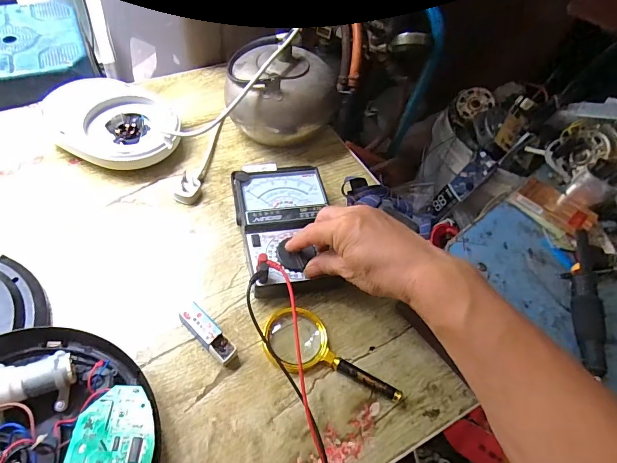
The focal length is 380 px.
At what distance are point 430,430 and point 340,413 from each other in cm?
9.0

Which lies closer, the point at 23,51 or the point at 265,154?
the point at 265,154

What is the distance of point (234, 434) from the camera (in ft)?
1.167

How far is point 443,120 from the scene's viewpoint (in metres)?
0.888

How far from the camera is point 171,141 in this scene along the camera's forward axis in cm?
52.5

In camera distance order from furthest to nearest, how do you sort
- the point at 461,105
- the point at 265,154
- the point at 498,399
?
the point at 461,105, the point at 265,154, the point at 498,399

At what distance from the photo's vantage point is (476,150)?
805 mm

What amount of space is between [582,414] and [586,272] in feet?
1.041

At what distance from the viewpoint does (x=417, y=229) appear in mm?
429

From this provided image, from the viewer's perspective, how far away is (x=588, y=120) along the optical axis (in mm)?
640

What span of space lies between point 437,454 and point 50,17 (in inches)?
44.42

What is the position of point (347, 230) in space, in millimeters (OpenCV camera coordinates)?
(35, -1, 357)

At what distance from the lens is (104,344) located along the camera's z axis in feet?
1.164

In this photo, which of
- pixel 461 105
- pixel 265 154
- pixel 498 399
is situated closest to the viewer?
pixel 498 399

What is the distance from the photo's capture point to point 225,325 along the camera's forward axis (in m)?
0.413

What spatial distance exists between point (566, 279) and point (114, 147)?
2.092ft

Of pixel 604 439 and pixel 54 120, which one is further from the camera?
pixel 54 120

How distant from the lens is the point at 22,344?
0.337m

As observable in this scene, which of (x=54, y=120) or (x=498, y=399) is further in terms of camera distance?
(x=54, y=120)

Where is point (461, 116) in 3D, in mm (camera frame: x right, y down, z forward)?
(334, -255, 880)

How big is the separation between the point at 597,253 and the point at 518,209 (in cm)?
11.0

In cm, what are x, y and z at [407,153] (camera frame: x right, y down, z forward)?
(26.6, -21.5, 107.6)

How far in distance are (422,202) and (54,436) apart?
80.6 centimetres
